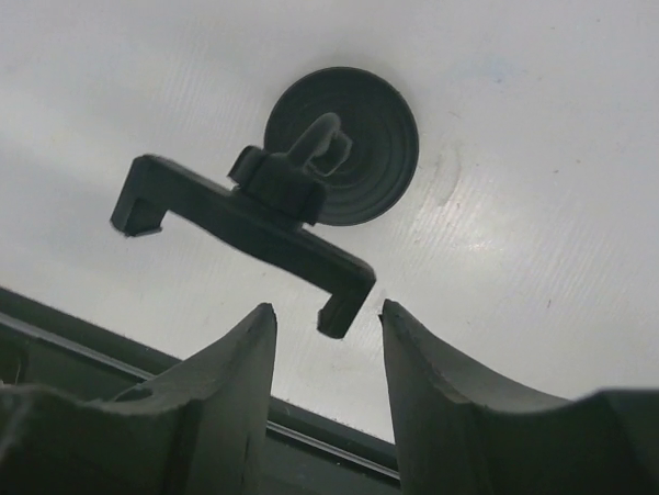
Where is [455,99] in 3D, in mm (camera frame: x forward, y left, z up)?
(306, -90, 105)

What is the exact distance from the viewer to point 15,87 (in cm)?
32.7

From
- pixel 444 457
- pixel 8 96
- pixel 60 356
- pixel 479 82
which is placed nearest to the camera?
pixel 444 457

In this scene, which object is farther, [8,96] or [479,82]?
[8,96]

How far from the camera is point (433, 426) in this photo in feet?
0.242

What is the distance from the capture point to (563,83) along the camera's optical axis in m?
0.299

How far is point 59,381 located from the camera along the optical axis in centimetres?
37.6

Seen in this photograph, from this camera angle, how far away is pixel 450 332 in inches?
13.53

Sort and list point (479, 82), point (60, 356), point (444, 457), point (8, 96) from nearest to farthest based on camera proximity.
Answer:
point (444, 457)
point (479, 82)
point (8, 96)
point (60, 356)

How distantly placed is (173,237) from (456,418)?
31.9cm

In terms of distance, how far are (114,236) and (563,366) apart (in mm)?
380

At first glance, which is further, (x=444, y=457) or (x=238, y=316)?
(x=238, y=316)

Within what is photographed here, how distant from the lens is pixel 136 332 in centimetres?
36.4

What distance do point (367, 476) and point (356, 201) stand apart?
0.808 feet

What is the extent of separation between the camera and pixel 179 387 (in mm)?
77

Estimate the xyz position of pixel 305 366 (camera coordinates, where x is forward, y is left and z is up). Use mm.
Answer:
(359, 20, -100)

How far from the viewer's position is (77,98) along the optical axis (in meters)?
0.325

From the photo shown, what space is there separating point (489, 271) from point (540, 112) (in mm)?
121

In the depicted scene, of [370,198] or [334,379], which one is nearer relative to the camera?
[370,198]

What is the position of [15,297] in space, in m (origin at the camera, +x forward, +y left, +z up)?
(0.367, 0.272, -0.044)

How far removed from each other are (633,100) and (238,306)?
0.330 meters

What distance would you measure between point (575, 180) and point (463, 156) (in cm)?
8.4

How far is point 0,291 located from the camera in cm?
36.7
